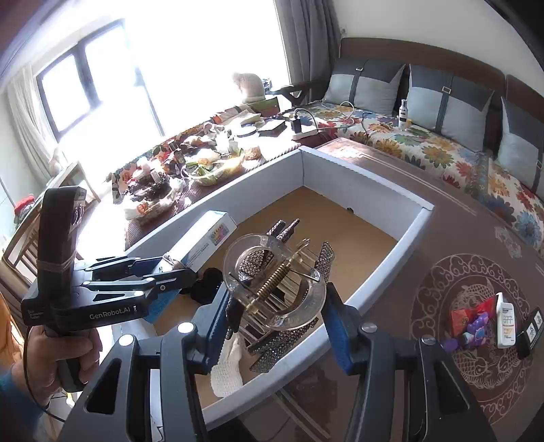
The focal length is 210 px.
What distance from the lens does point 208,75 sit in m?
2.288

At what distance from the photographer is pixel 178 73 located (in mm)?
2023

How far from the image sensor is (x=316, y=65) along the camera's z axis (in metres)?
1.289

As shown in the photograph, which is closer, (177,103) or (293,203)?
(293,203)

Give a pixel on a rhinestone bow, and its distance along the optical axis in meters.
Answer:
[275,289], 0.101 meters

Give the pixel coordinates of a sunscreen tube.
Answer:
(505, 320)

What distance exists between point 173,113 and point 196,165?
2.504 m

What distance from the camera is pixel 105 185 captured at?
2.237m

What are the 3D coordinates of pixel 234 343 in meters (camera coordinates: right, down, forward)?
(-0.056, 0.150, 0.253)

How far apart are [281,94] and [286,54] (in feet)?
1.498

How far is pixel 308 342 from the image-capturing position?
0.174 meters

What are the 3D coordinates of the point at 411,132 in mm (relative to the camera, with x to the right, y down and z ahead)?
(726, -538, 844)

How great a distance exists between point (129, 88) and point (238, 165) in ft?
8.727

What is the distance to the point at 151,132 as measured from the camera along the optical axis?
237.8 cm

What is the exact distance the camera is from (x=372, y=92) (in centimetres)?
103.8

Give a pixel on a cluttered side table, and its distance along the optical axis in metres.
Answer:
(190, 163), 0.719 metres

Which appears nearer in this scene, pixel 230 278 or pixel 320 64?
pixel 230 278

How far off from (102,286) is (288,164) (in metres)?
0.407

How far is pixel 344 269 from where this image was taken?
0.327 m

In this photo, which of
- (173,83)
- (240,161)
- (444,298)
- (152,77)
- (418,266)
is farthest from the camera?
(173,83)
